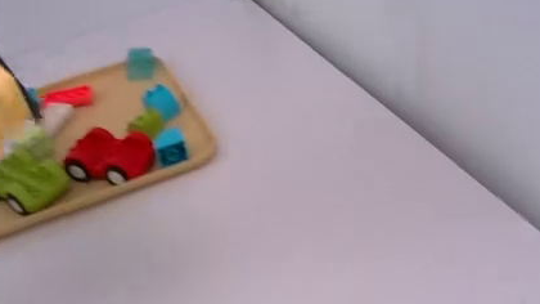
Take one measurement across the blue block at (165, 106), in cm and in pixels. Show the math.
Real span ≈ 4.3 cm
Opposite edges: (149, 90), (175, 116)
Span in pixels = √((175 - 149)² + (116 - 90)²) = 37 px
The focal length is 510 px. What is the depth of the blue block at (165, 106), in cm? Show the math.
Depth = focal length × real span / span in pixels = 510 × 4.3 / 37 = 59.3 cm
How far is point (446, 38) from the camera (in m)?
0.474
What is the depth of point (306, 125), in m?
0.563
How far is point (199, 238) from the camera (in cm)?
46.1
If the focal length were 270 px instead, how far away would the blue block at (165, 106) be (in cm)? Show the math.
Depth = focal length × real span / span in pixels = 270 × 4.3 / 37 = 31.4 cm
